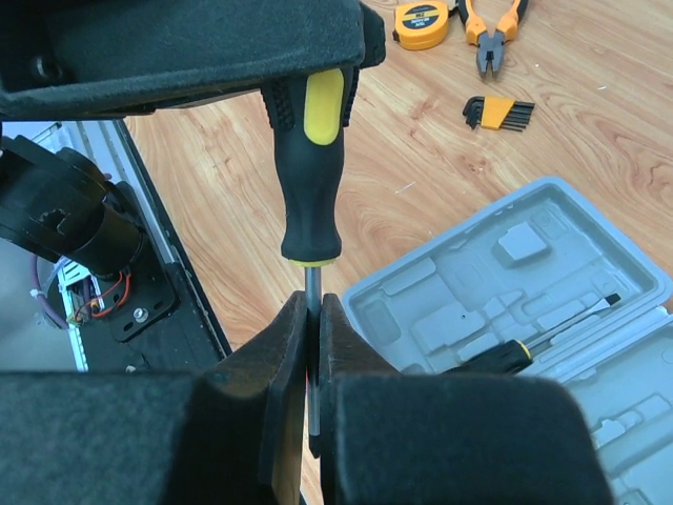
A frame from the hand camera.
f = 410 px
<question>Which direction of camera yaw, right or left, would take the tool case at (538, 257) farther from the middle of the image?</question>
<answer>Left.</answer>
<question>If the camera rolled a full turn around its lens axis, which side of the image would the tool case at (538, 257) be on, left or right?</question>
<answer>Right.</answer>
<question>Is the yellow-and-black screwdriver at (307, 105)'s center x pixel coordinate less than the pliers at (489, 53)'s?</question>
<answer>Yes.</answer>
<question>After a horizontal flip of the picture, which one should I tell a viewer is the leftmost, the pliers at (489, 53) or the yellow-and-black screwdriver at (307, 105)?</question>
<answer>The pliers.</answer>
